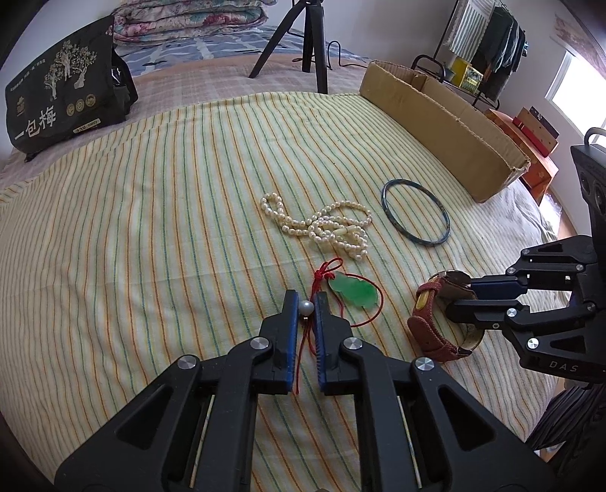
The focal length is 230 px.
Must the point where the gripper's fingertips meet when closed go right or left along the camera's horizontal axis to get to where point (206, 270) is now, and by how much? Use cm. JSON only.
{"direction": "left", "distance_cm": 5.5}

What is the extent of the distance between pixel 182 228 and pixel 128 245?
1.56 inches

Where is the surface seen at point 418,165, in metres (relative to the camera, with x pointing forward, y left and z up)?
(0.219, -0.122, 0.077)

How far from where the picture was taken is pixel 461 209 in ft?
0.653

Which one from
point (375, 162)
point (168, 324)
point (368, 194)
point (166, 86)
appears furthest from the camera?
point (166, 86)

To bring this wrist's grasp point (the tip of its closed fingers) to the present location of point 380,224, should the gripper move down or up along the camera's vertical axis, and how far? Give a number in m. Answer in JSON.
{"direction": "up", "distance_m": 0.045}

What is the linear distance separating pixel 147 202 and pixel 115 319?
0.085m

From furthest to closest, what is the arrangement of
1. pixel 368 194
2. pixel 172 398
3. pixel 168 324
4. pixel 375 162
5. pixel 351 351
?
pixel 375 162 > pixel 368 194 > pixel 168 324 > pixel 351 351 > pixel 172 398

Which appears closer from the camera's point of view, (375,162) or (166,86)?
(375,162)

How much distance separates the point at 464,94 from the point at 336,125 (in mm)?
2894

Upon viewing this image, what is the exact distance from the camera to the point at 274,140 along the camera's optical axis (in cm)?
19.9

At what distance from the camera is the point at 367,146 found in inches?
8.68

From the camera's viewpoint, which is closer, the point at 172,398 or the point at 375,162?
the point at 172,398

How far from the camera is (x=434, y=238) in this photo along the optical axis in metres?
0.169

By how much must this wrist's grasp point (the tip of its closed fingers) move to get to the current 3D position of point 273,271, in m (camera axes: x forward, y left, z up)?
(0.000, 0.017, 0.016)

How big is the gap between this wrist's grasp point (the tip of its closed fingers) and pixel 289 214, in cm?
5.7

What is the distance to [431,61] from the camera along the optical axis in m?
1.346

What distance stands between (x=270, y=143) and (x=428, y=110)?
19.1 cm

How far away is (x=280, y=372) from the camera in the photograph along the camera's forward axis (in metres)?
0.068

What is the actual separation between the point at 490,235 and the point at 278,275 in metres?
0.220

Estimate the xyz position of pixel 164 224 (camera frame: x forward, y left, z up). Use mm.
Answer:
(133, 91, 9)

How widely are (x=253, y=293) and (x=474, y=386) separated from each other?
165 mm

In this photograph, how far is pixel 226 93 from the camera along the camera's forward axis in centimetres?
25.0

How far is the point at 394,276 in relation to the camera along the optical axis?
0.467ft

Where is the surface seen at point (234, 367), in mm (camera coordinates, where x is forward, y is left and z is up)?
(65, 23, -42)

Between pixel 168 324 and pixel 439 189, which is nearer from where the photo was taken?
pixel 168 324

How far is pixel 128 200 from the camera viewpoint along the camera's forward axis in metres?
0.136
